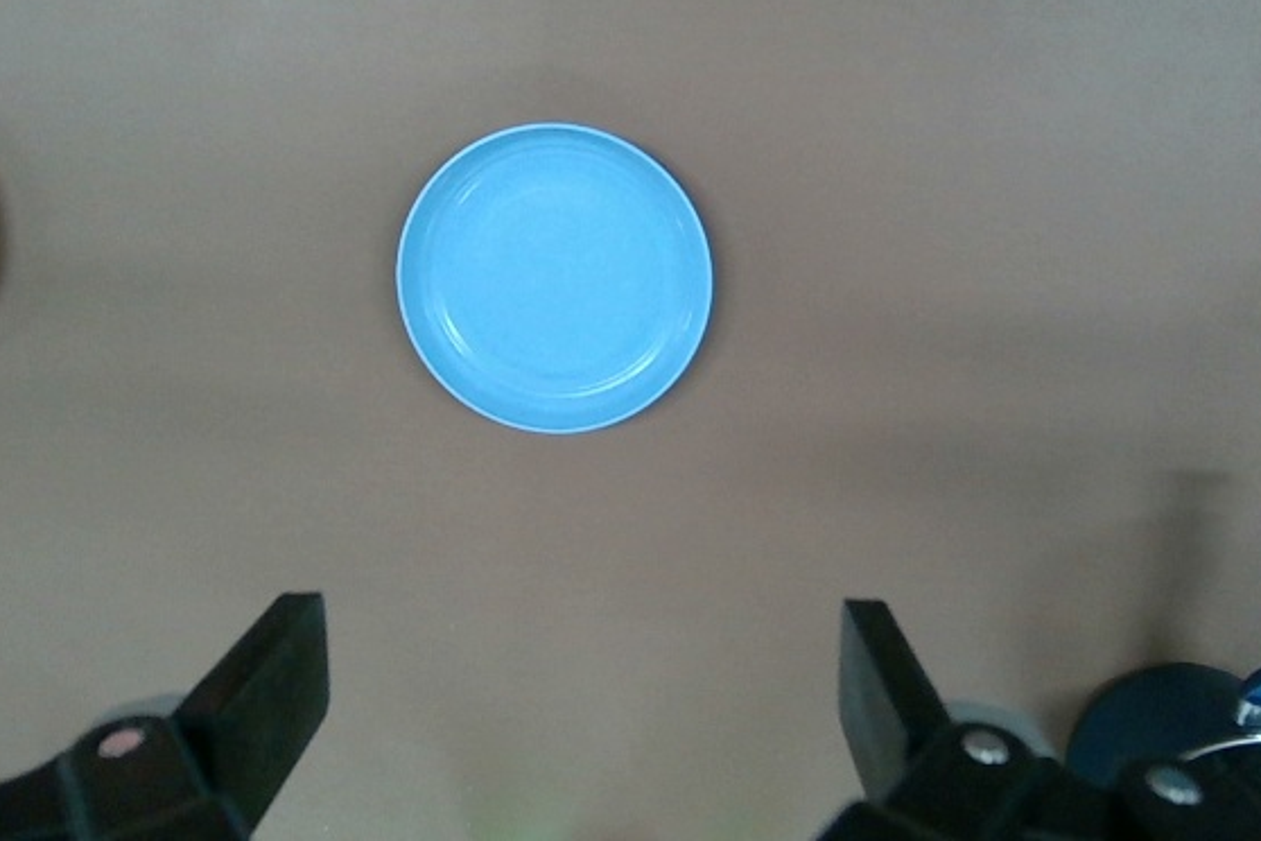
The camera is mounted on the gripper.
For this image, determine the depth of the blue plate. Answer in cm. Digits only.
56.6
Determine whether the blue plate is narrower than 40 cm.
yes
